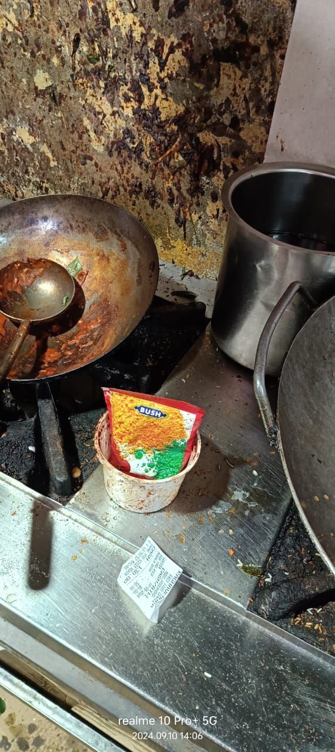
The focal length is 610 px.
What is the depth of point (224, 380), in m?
0.881
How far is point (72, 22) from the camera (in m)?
0.894
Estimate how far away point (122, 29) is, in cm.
86.6
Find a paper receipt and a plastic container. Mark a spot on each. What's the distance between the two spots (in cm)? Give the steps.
Paper receipt: at (149, 578), depth ~ 67.3 cm
Plastic container: at (138, 486), depth ~ 67.3 cm
Gap in the image plane ~ 10.3 cm
Depth gap = 67.3 - 67.3 = 0.0 cm
Straight-line distance = sqrt(gap in the image plane**2 + depth gap**2) = sqrt(10.3**2 + 0.0**2) = 10.3 cm
